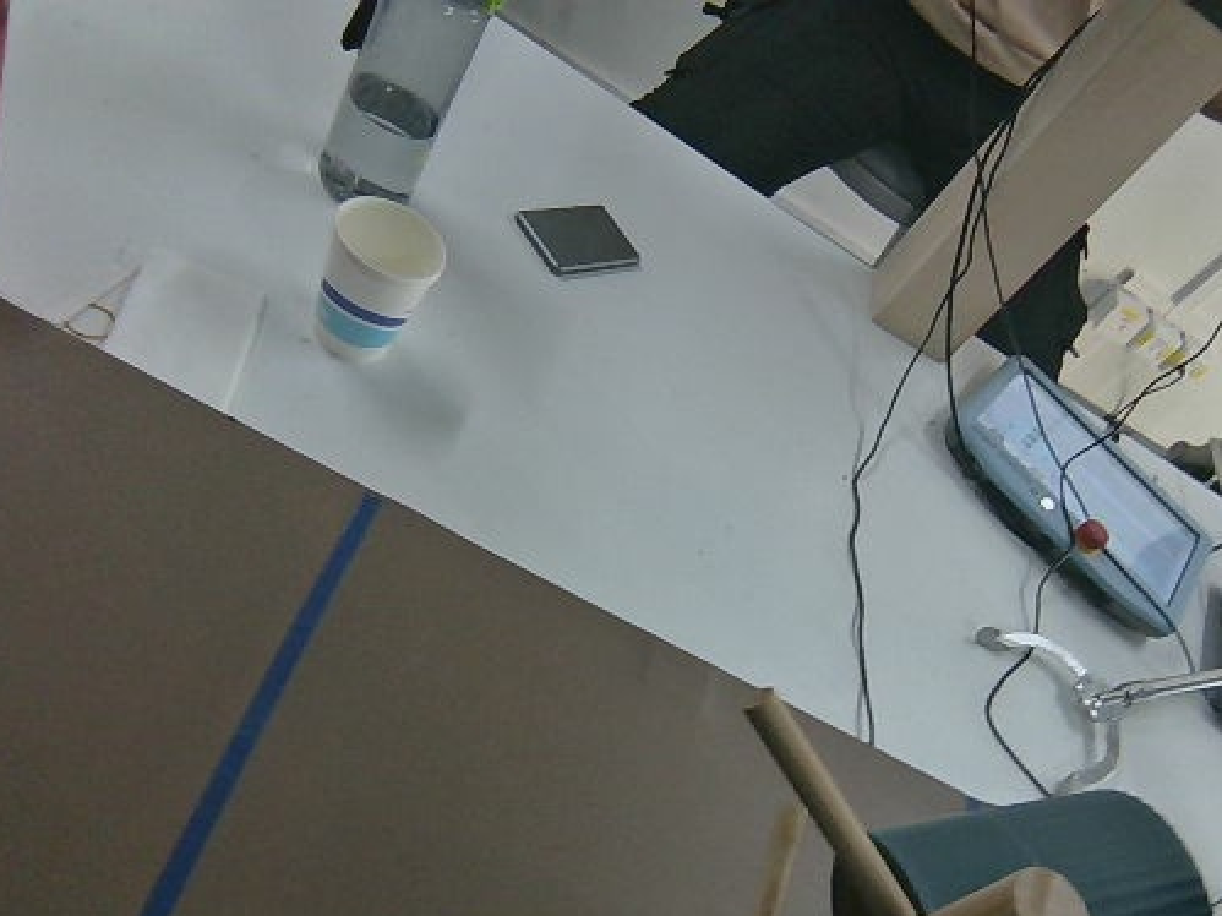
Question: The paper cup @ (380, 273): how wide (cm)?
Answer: 6.4 centimetres wide.

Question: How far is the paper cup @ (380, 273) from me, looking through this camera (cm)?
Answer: It's roughly 70.7 centimetres from the lens.

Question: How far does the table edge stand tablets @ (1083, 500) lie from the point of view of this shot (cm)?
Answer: I'd estimate 114.4 centimetres.

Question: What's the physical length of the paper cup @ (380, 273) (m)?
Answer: About 0.108 metres, I think.

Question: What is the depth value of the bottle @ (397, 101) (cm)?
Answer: About 78.4 centimetres.

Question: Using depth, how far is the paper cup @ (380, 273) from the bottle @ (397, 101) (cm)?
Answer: 16.1 centimetres

